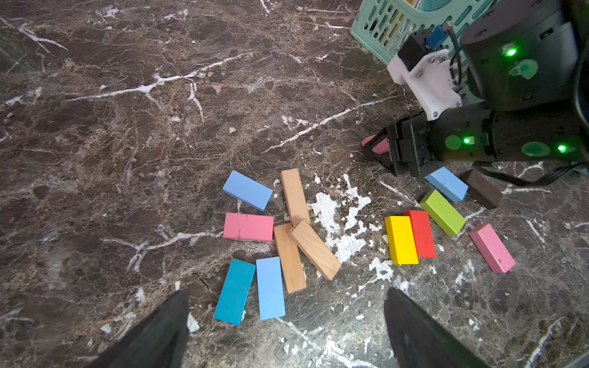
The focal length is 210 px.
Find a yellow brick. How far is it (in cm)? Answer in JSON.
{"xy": [399, 231], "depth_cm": 28.4}
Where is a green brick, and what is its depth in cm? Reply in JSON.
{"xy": [434, 203], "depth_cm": 30.6}
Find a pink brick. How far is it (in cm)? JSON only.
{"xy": [489, 244], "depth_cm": 30.0}
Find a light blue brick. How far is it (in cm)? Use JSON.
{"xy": [240, 187], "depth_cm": 27.3}
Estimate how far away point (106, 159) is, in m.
0.271
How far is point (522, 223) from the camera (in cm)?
33.9
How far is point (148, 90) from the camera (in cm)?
31.3
